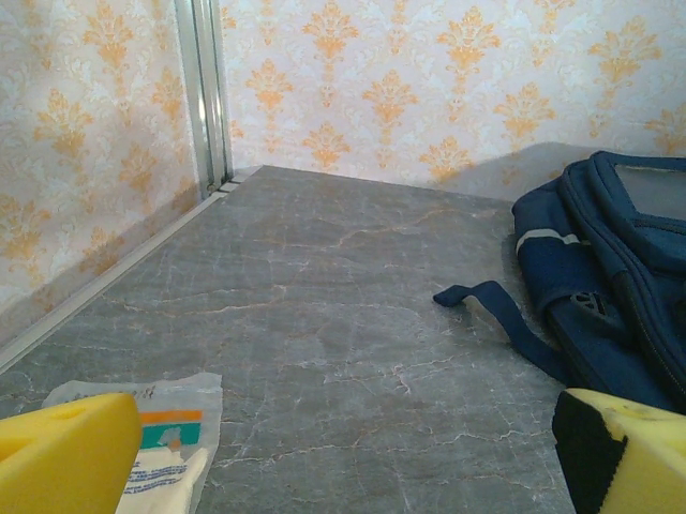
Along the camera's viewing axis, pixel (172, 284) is 321 millimeters out.
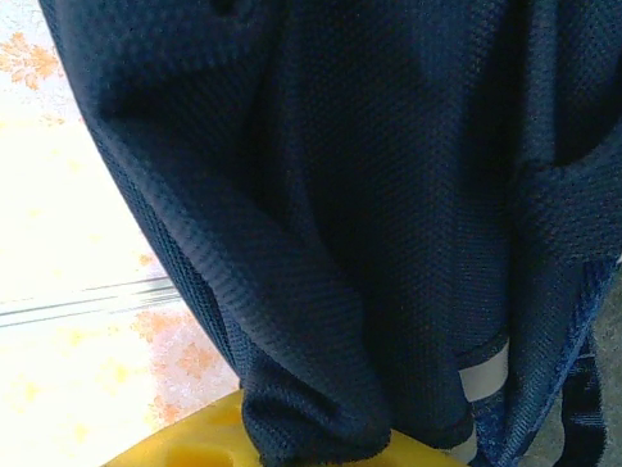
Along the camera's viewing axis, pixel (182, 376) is 746 millimeters out.
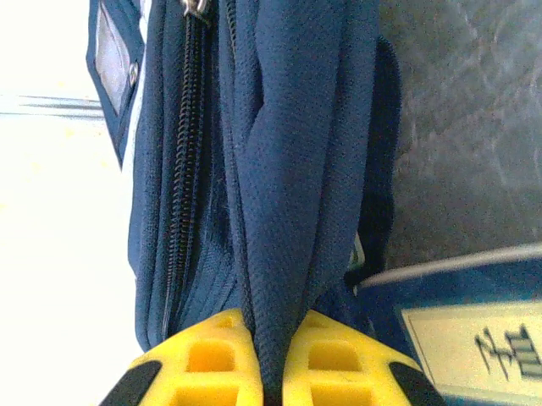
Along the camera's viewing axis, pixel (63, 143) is 681 millimeters out.
